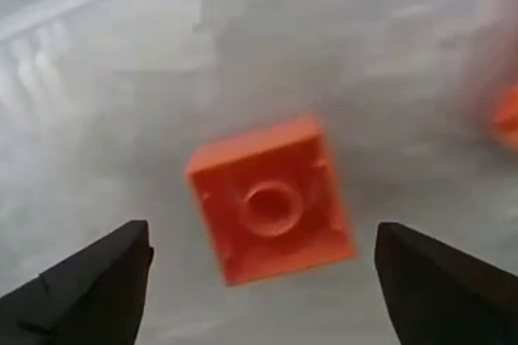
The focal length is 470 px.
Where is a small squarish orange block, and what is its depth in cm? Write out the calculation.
Location: (262, 180)
Edges: (249, 134), (289, 273)
Apparent size = √((289 - 249)² + (273 - 134)²) = 145 px
Physical size ≈ 3.6 cm
Depth = focal length · physical size / apparent size = 470 · 3.6 / 145 = 11.7 cm
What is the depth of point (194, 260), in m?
0.14
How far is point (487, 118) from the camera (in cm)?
11.8
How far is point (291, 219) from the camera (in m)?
0.11
